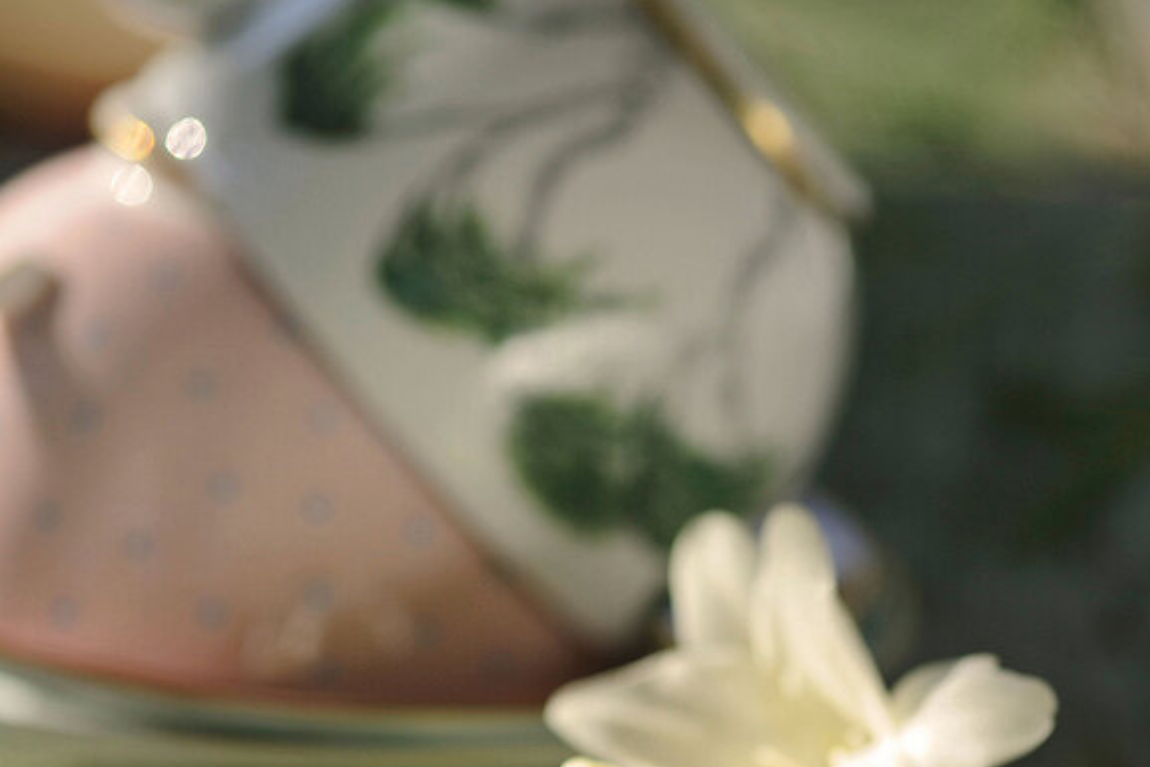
the white freesia flower at pixel (792,712) depth from viewpoint = 0.35m
